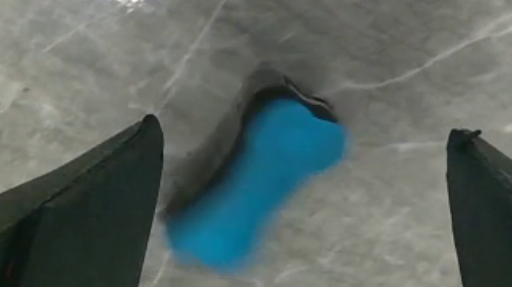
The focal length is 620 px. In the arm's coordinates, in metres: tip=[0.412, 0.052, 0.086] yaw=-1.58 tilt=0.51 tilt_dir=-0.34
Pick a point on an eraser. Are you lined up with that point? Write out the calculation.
Eraser: pixel (256, 178)
Spot straight below the gripper: (276, 34)
Error right in the image: about -0.010 m
Error up in the image: about -0.045 m
Image right, in the arm's axes = (cos(yaw), sin(yaw)) = (cos(-1.58), sin(-1.58)) = (-0.009, -1.000)
Image up, in the arm's axes = (-sin(yaw), cos(yaw)) = (1.000, -0.009)
Move = error right * image right + error up * image up = -0.010 * (-0.009, -1.000) + (-0.045) * (1.000, -0.009) = (-0.045, 0.010) m
Target = tip + move = (0.412, 0.052) + (-0.045, 0.010) = (0.367, 0.062) m
Length of the move = sqrt((-0.045)^2 + 0.010^2) = 0.046 m
Lined up (within 0.02 m)? 0.046 >= 0.02, so no
